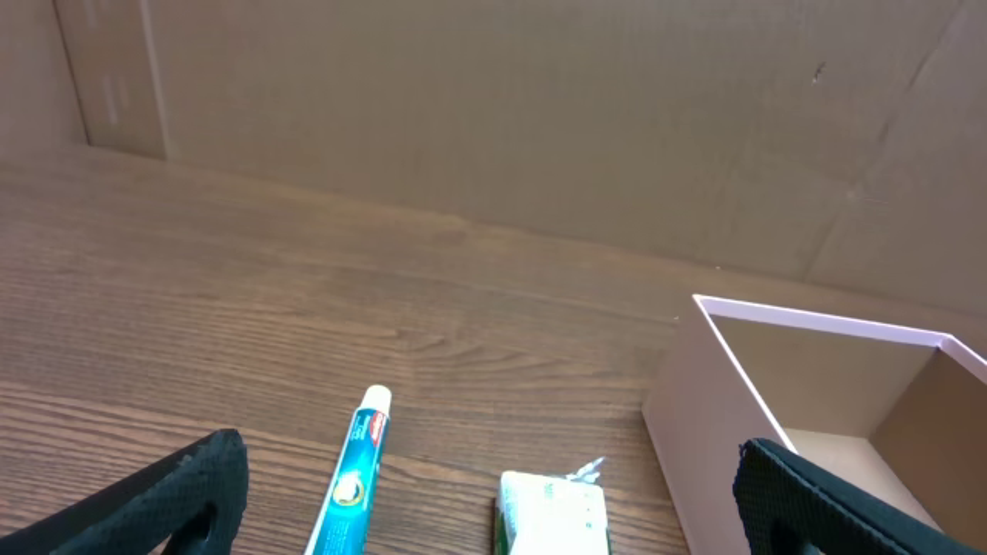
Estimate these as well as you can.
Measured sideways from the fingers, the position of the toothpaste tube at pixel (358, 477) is 7.0 cm to the left.
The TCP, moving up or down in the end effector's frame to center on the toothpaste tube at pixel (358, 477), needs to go 13.4 cm down.
